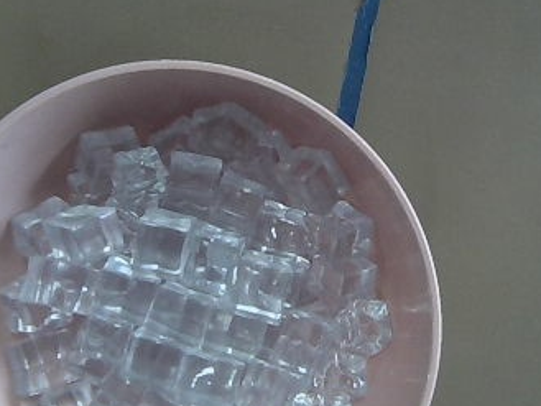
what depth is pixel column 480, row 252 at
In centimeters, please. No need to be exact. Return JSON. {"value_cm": 38}
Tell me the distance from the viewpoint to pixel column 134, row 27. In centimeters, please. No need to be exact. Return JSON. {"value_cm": 38}
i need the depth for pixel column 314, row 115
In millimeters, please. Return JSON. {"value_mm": 288}
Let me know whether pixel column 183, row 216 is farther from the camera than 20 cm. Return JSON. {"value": true}
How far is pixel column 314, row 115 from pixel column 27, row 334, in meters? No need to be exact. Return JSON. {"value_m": 0.16}
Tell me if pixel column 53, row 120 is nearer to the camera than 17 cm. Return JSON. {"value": false}
